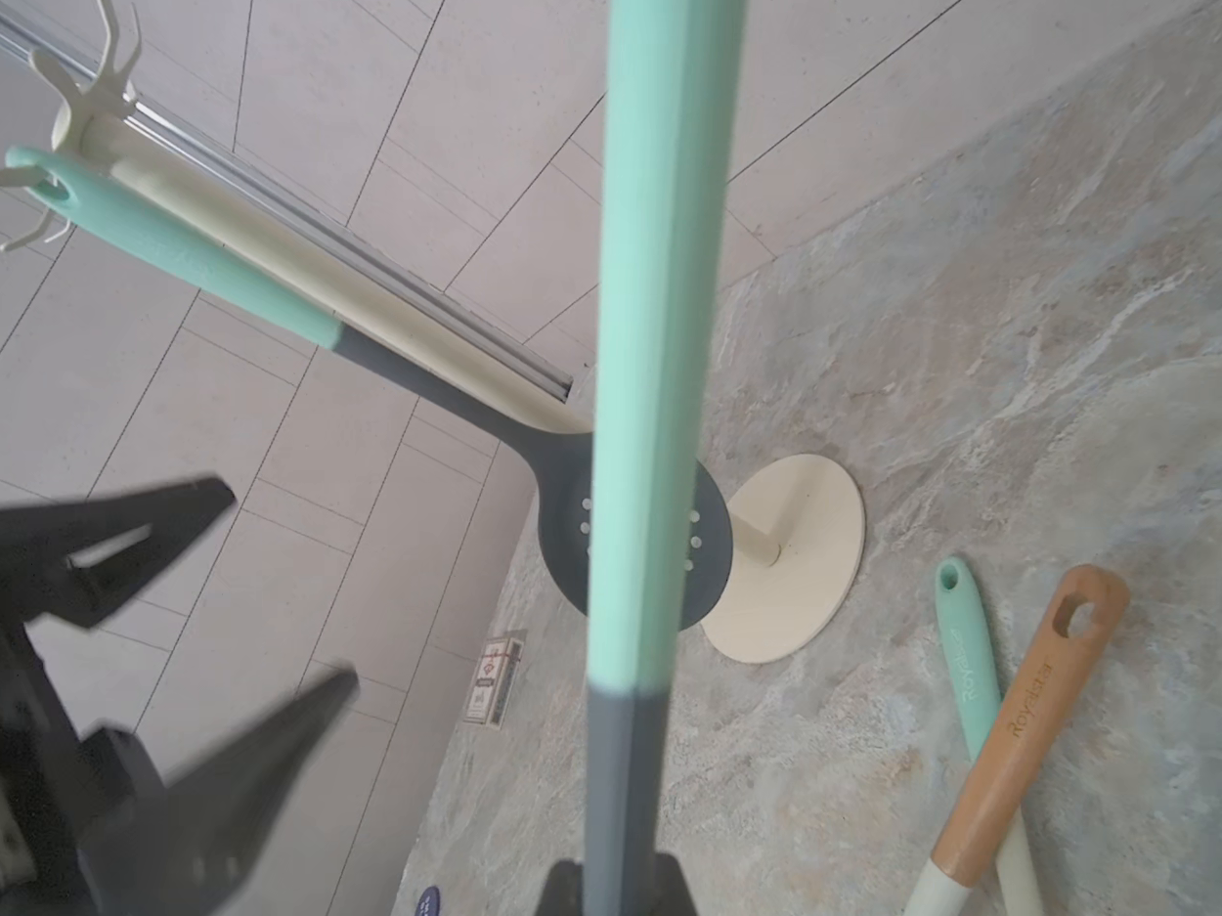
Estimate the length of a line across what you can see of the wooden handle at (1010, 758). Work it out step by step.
Real span ≈ 12.7 cm
Opposite edges: (951, 878), (1105, 570)
Span in pixels = √((1105 − 951)² + (878 − 570)²) = 344 px
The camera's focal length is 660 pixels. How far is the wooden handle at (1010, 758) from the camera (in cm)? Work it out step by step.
Depth = focal length × real span / span in pixels = 660 × 12.7 / 344 = 24.4 cm
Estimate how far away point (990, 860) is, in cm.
26.3
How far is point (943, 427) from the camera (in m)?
0.380
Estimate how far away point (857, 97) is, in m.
0.459
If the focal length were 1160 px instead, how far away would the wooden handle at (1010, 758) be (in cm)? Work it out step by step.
Depth = focal length × real span / span in pixels = 1160 × 12.7 / 344 = 42.8 cm
